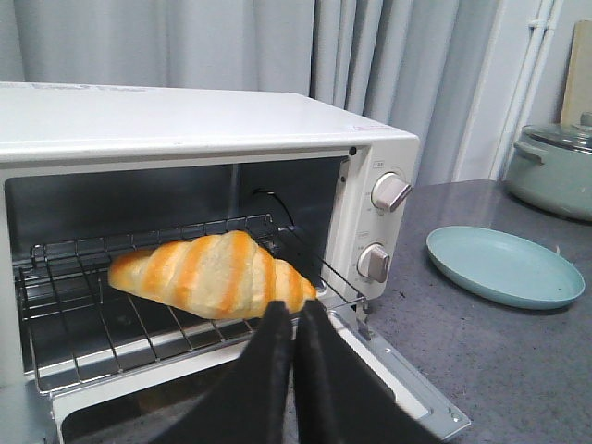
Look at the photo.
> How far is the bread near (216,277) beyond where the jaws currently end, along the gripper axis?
approx. 18.8 cm
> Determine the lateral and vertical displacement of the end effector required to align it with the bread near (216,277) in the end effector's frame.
left 5.4 cm, then down 9.0 cm
